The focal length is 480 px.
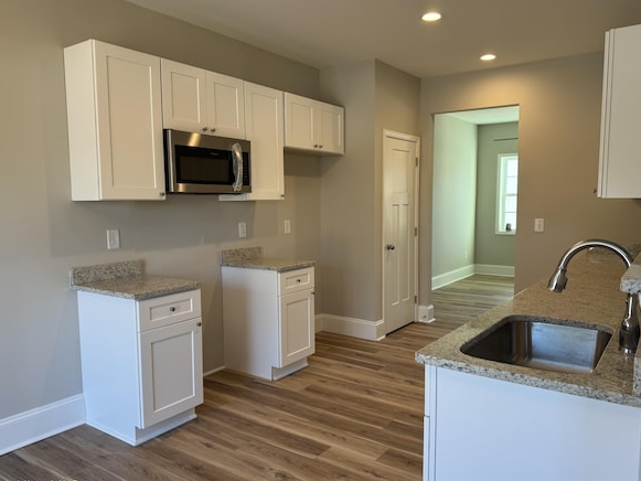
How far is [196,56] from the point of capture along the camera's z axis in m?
3.62

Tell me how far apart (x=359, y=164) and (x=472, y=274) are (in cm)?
509

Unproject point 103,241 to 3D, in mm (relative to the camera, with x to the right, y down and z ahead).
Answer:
(-1377, 4, 3059)

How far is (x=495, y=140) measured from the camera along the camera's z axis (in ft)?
28.4

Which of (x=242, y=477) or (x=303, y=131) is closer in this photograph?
(x=242, y=477)

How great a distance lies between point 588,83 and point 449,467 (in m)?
4.09

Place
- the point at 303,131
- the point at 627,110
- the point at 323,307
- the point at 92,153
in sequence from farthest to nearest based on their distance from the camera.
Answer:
the point at 323,307 → the point at 303,131 → the point at 92,153 → the point at 627,110

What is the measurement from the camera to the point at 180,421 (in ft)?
9.76

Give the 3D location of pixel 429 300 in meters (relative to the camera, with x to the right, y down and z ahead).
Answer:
(1.24, 0.68, 5.47)

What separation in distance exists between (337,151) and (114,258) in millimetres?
2349

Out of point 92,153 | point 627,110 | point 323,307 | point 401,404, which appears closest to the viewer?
point 627,110

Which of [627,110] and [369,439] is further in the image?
[369,439]

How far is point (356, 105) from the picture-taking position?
15.2 feet

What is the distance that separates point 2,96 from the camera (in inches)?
102

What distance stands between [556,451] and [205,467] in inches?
71.9

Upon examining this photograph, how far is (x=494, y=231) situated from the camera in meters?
8.80

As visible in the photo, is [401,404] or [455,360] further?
[401,404]

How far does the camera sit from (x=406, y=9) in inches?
129

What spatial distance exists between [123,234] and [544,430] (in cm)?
271

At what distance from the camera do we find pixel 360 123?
4.63 m

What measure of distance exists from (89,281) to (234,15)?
2049 mm

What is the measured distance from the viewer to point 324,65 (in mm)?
4696

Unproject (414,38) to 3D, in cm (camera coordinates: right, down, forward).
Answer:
(75, -162, 388)
